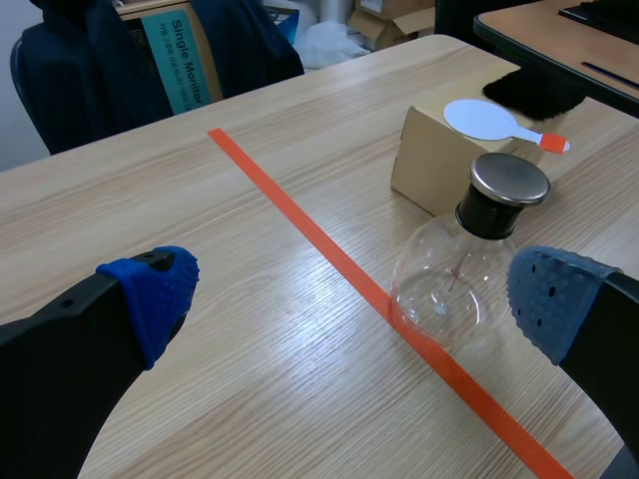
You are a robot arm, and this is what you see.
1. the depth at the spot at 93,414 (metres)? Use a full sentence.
The spot at 93,414 sits 0.077 metres from the camera.
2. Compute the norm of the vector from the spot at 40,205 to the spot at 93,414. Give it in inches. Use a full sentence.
The straight-line distance between the spot at 40,205 and the spot at 93,414 is 17.5 inches.
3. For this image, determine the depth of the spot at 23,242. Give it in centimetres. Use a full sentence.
The distance from the camera to the spot at 23,242 is 39.2 centimetres.
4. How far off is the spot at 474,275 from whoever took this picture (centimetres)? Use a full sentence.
The spot at 474,275 appears at a camera distance of 28.4 centimetres.
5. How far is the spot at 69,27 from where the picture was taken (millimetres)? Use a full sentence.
The z-distance from the camera to the spot at 69,27 is 531 millimetres.
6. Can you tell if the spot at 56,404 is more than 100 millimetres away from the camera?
No.
